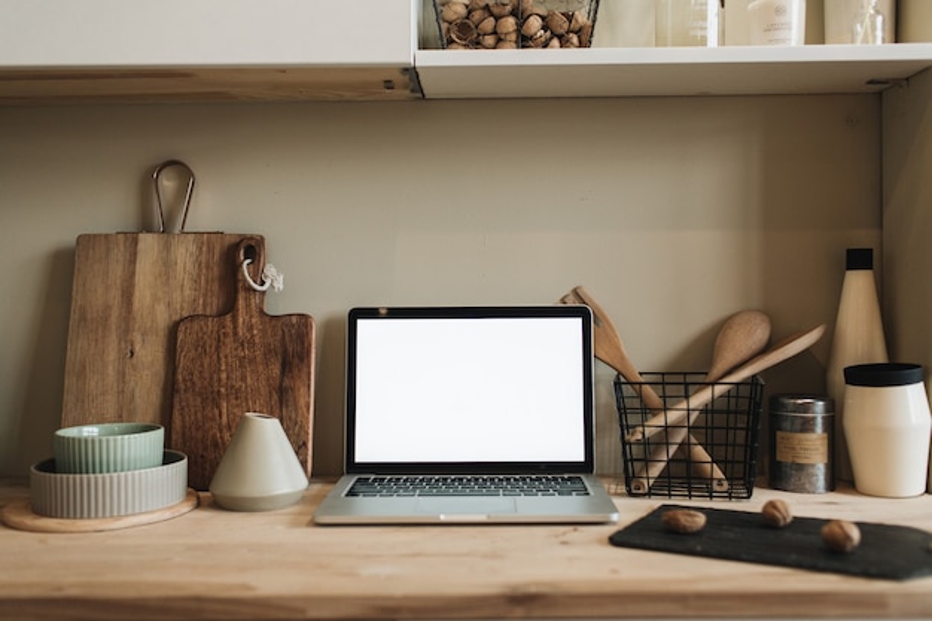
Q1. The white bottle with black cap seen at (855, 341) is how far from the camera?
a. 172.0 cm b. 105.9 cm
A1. a

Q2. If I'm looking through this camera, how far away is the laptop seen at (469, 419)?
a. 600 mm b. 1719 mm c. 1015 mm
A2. b

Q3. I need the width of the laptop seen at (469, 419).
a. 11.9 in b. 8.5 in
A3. a

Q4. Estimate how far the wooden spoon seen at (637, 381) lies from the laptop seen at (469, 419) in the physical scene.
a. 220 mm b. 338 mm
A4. a

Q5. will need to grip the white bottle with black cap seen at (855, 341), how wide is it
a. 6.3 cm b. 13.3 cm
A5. a

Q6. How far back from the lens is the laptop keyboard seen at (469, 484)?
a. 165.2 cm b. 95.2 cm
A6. a

